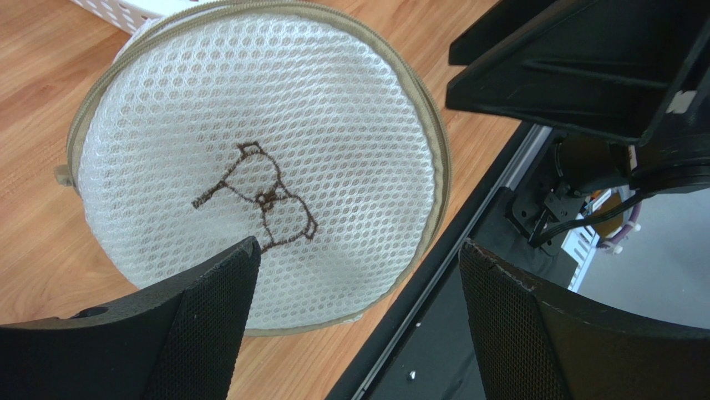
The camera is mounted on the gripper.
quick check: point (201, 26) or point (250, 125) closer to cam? point (201, 26)
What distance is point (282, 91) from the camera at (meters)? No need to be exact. 0.15 m
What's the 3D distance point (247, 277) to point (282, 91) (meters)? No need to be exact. 0.08 m
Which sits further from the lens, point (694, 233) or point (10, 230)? point (694, 233)
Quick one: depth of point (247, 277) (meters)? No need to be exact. 0.14 m
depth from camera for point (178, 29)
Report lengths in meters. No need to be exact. 0.13 m
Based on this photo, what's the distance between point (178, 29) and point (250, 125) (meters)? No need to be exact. 0.04 m
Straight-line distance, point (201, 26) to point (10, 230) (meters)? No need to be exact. 0.18 m
